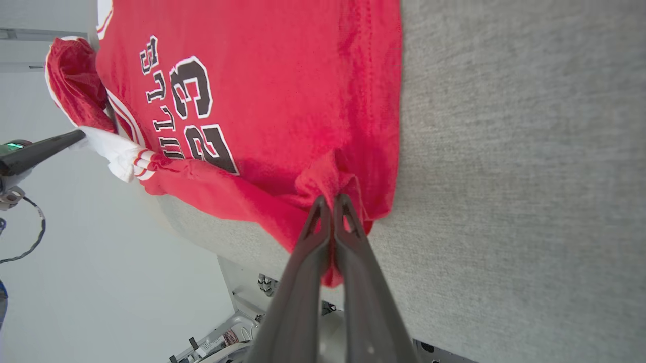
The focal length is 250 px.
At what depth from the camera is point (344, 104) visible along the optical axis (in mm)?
117

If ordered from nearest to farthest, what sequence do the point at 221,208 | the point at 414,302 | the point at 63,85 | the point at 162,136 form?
the point at 414,302 < the point at 221,208 < the point at 162,136 < the point at 63,85

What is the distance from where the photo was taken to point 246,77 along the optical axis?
15.2 centimetres

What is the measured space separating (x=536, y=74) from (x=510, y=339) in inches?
4.56

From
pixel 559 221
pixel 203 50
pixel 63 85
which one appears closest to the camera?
pixel 559 221

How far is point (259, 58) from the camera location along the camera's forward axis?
0.142 metres

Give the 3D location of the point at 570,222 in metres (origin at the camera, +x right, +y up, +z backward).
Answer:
(0.087, -0.015, -0.084)

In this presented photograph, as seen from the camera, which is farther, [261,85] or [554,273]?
[261,85]

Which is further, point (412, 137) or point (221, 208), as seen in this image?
point (221, 208)

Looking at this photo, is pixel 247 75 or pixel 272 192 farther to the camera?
pixel 272 192

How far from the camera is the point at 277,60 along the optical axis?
0.134m

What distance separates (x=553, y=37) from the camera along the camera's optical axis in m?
0.072

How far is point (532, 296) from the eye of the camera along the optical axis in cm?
10.0

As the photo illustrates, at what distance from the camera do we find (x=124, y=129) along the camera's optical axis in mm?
347

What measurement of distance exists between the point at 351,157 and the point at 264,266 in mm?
175

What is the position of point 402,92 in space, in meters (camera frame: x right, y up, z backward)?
(0.033, 0.037, -0.103)

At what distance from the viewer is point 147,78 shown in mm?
251

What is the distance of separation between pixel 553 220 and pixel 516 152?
0.028 m

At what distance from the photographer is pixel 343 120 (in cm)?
12.0

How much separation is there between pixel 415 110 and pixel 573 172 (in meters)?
0.057

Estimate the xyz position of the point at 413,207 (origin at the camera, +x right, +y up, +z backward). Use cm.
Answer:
(4.3, -1.3, -11.9)

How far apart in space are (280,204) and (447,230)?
0.090 m

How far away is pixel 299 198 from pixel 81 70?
49.3 cm
